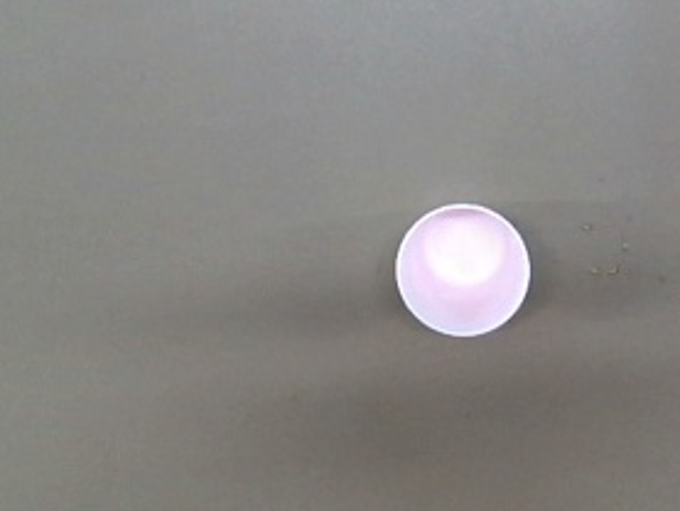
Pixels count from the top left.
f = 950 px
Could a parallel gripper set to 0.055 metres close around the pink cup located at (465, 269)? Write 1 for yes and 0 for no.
0
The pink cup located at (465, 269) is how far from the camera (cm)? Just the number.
59.6
